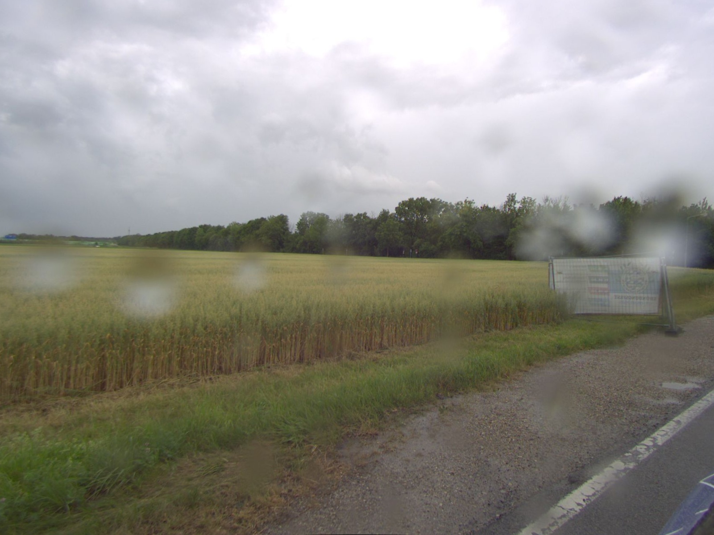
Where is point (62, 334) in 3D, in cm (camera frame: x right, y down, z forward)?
(-361, 79, 545)

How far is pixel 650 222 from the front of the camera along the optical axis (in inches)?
2850

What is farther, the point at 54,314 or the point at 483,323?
the point at 483,323

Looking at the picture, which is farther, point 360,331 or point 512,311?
point 512,311

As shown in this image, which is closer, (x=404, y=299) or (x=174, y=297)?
(x=174, y=297)

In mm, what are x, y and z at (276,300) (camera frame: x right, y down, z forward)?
(-1459, 580, 8018)

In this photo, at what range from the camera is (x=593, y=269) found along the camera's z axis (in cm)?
1401

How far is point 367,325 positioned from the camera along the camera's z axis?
8.64 m

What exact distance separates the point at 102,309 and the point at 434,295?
670 centimetres

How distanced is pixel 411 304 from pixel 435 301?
2.76ft

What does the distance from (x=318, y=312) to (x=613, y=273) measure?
10.8 meters

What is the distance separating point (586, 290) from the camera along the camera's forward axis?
14.0 m

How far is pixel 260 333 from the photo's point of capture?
7.12m

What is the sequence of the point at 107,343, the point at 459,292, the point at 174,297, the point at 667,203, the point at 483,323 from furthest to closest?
the point at 667,203 → the point at 459,292 → the point at 483,323 → the point at 174,297 → the point at 107,343

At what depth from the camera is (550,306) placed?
12921mm

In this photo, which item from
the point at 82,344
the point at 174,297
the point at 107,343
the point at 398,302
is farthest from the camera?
the point at 398,302

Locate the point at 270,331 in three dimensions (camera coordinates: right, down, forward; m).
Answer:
(-1.41, 1.01, 7.23)

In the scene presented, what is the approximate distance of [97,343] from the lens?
567 cm

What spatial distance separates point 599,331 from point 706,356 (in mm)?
2584

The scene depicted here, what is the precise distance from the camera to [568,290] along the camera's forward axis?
13.6 metres

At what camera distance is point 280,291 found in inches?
366

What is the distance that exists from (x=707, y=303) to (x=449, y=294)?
46.9 ft

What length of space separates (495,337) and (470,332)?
1045 millimetres
